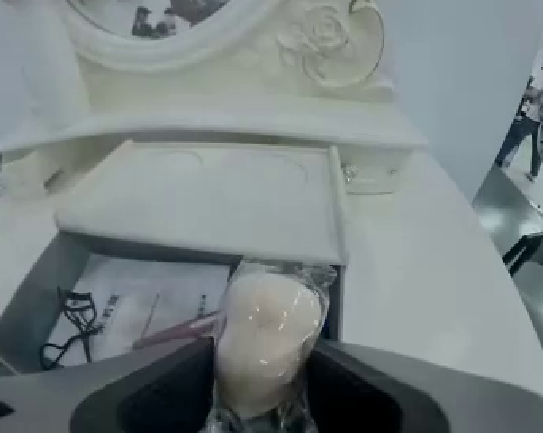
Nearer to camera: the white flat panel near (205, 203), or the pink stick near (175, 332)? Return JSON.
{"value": "pink stick"}
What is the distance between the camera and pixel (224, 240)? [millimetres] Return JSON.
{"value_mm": 157}
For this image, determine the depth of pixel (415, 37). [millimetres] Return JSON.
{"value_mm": 267}
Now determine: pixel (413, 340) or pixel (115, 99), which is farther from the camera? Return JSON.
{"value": "pixel (115, 99)"}
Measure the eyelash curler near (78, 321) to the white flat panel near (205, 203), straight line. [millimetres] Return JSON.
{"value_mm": 152}
